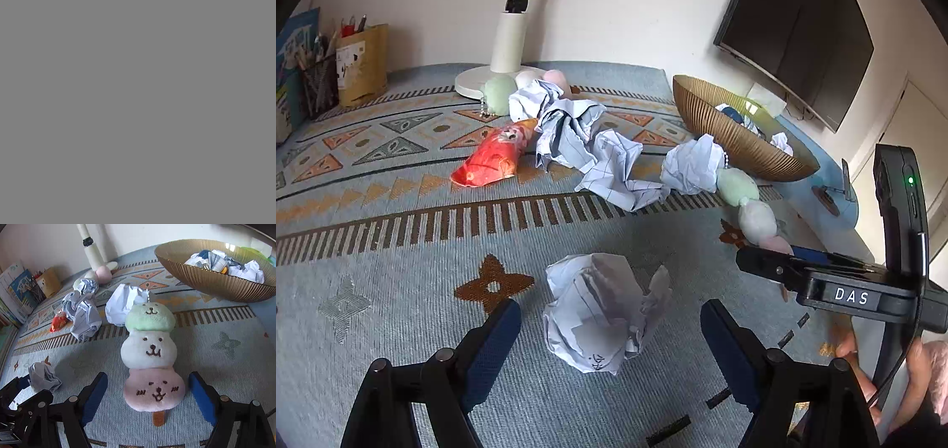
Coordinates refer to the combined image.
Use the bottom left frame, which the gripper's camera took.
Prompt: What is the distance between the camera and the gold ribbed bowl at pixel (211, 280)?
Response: About 4.4 inches.

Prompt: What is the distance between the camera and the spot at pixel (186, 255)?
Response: About 9.6 inches.

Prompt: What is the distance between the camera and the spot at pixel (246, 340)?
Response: About 4.5 inches.

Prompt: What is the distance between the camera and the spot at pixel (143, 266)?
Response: About 12.5 inches.

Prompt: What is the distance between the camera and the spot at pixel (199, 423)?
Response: About 3.2 inches.

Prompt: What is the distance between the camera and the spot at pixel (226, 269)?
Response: About 5.9 inches.

